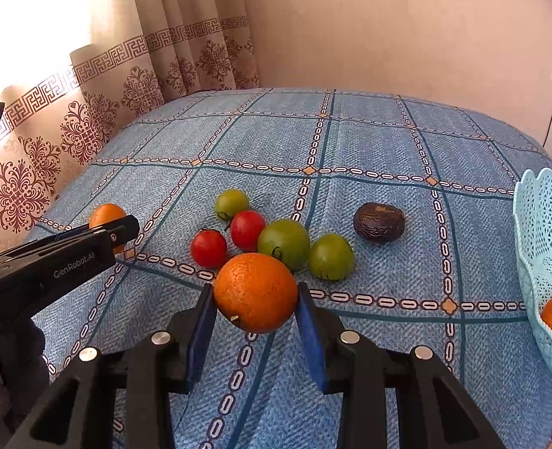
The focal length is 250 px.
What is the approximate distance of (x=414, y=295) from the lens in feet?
0.481

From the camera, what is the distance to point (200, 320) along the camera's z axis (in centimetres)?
8.5

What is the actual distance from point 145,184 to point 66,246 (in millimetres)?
191

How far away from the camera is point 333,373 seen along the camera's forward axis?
0.064 meters

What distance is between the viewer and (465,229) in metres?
0.174

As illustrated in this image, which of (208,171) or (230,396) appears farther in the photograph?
(208,171)

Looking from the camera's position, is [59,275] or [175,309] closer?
[59,275]

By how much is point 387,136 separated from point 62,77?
20.41 inches

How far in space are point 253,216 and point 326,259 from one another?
0.201ft

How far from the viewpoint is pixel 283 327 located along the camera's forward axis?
145 mm

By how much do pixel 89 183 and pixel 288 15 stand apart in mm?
994

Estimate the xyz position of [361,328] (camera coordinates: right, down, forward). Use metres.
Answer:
(0.053, 0.063, 0.139)

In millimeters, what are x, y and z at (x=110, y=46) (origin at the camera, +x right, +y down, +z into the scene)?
(-362, -408, 369)

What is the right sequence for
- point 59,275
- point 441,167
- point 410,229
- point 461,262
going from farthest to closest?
point 441,167, point 410,229, point 461,262, point 59,275

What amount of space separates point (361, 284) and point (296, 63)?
3.506ft

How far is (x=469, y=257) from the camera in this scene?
156mm

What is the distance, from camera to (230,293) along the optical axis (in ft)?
0.332

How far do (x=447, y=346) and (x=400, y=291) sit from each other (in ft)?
0.170

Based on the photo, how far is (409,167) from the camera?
0.231 m

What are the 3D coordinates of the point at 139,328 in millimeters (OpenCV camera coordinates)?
(-94, 73, 146)

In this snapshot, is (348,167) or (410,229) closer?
(410,229)

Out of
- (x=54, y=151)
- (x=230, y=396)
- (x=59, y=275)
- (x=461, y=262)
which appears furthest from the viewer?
(x=54, y=151)

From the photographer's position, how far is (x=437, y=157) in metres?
0.238
